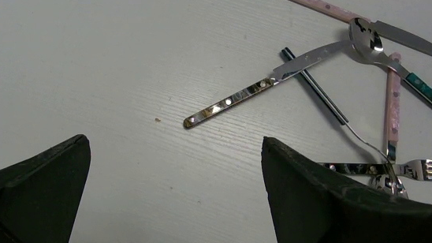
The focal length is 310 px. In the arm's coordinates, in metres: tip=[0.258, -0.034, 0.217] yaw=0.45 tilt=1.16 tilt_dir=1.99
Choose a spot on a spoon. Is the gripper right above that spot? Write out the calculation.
Spoon: pixel (364, 42)
Spot straight below the gripper: (170, 172)
Offset right in the image ≈ 0.235 m
Offset up in the image ≈ 0.156 m
Image right, in the arm's axes = (cos(yaw), sin(yaw)) = (cos(0.45), sin(0.45)) = (0.900, 0.435)
Image up, in the arm's axes = (-sin(yaw), cos(yaw)) = (-0.435, 0.900)
Move = offset right * image right + offset up * image up = 0.235 * (0.900, 0.435) + 0.156 * (-0.435, 0.900) = (0.144, 0.243) m
Goal = tip + move = (0.258, -0.034) + (0.144, 0.243) = (0.402, 0.209) m
Distance to move = sqrt(0.144^2 + 0.243^2) = 0.282 m
Lined up (within 0.02 m)? 0.282 >= 0.02, so no
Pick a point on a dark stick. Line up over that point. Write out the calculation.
Dark stick: pixel (314, 85)
Spot straight below the gripper: (170, 172)
Offset right in the image ≈ 0.172 m
Offset up in the image ≈ 0.103 m
Image right, in the arm's axes = (cos(yaw), sin(yaw)) = (cos(0.45), sin(0.45)) = (0.900, 0.435)
Image up, in the arm's axes = (-sin(yaw), cos(yaw)) = (-0.435, 0.900)
Move = offset right * image right + offset up * image up = 0.172 * (0.900, 0.435) + 0.103 * (-0.435, 0.900) = (0.110, 0.168) m
Goal = tip + move = (0.258, -0.034) + (0.110, 0.168) = (0.368, 0.134) m
Distance to move = sqrt(0.110^2 + 0.168^2) = 0.201 m
Already lined up (within 0.02 m)? 0.201 >= 0.02, so no
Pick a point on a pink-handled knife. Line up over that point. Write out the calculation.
Pink-handled knife: pixel (333, 8)
Spot straight below the gripper: (170, 172)
Offset right in the image ≈ 0.212 m
Offset up in the image ≈ 0.212 m
Image right, in the arm's axes = (cos(yaw), sin(yaw)) = (cos(0.45), sin(0.45)) = (0.900, 0.435)
Image up, in the arm's axes = (-sin(yaw), cos(yaw)) = (-0.435, 0.900)
Move = offset right * image right + offset up * image up = 0.212 * (0.900, 0.435) + 0.212 * (-0.435, 0.900) = (0.099, 0.283) m
Goal = tip + move = (0.258, -0.034) + (0.099, 0.283) = (0.357, 0.249) m
Distance to move = sqrt(0.099^2 + 0.283^2) = 0.300 m
Already lined up (within 0.02 m)? 0.300 >= 0.02, so no
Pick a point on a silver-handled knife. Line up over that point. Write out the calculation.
Silver-handled knife: pixel (255, 91)
Spot straight below the gripper: (170, 172)
Offset right in the image ≈ 0.099 m
Offset up in the image ≈ 0.095 m
Image right, in the arm's axes = (cos(yaw), sin(yaw)) = (cos(0.45), sin(0.45)) = (0.900, 0.435)
Image up, in the arm's axes = (-sin(yaw), cos(yaw)) = (-0.435, 0.900)
Move = offset right * image right + offset up * image up = 0.099 * (0.900, 0.435) + 0.095 * (-0.435, 0.900) = (0.048, 0.129) m
Goal = tip + move = (0.258, -0.034) + (0.048, 0.129) = (0.306, 0.095) m
Distance to move = sqrt(0.048^2 + 0.129^2) = 0.138 m
Already lined up (within 0.02 m)? 0.138 >= 0.02, so no
